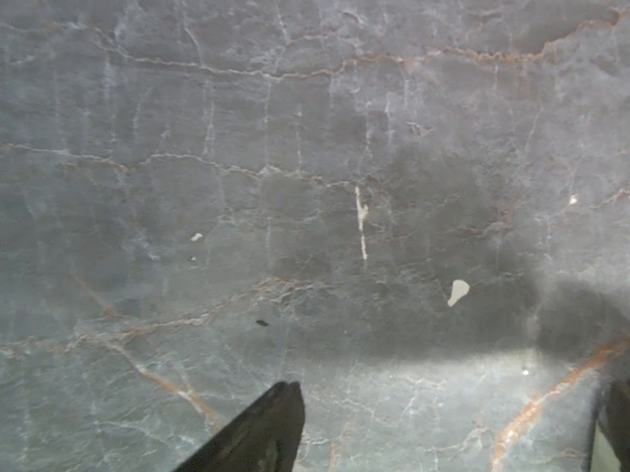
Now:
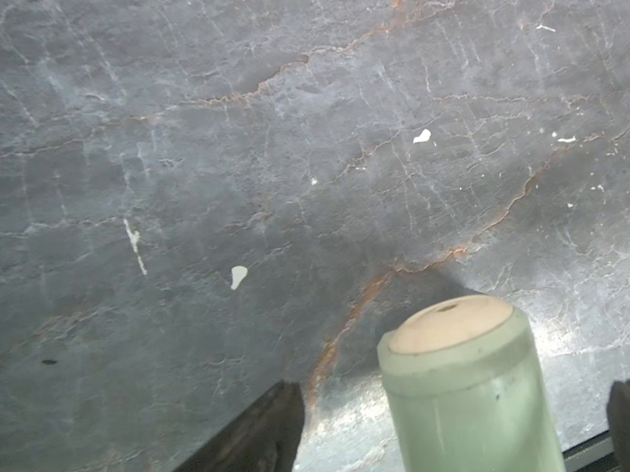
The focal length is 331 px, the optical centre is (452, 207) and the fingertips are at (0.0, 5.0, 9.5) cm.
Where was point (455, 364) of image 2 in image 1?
out of view
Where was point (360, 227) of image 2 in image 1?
[609, 276]
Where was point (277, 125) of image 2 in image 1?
[551, 110]
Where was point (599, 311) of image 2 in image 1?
out of view
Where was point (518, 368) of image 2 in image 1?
out of view
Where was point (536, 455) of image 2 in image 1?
out of view
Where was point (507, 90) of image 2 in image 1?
out of view
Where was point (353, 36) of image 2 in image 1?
out of view
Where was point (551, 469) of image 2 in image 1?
out of view
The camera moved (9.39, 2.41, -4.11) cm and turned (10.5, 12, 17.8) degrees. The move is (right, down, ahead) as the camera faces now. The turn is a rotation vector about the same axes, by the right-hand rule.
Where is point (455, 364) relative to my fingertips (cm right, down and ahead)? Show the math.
Match in image 1: out of view, so can't triangulate
Depth ≈ 9.8 cm
Right of the camera ≈ 0.1 cm
Down from the camera ≈ 4.4 cm
From the fingertips = (right, down, depth) - fingertips = (0.1, 4.4, 9.8) - (0.0, 5.0, 9.5) = (0.1, -0.6, 0.3) cm
Is that point where the fingertips would close? maybe
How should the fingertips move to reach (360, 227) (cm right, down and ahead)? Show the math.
Match in image 1: (609, 276)
Lens distortion: small
With the camera's turn undone = (609, 276) rotated by (-10.5, -12, -17.8) degrees = (558, 293)
Disparity in x = 558 - 360 = 198 px
Pixels from centre = 558 - 452 = 106 px
Depth = (focal length × move right - pixels from centre × move ahead) / disparity = (331 × 9.39 - 106 × (-4.11)) / 198 = (3108.09 - (-435.66)) / 198 = 3543.75 / 198 = 17.9 cm
Right of the camera = (x - centre x) × depth / focal length = (360 - 452) × 17.9 / 331 = -5.0 cm
Down from the camera = (y - centre y) × depth / focal length = (227 - 207) × 17.9 / 331 = 1.1 cm
From the fingertips = (right, down, depth) - fingertips = (-5.0, 1.1, 17.9) - (0.0, 5.0, 9.5) = (-5.0, -3.9, 8.4) cm
Is that point where the fingertips would close? no
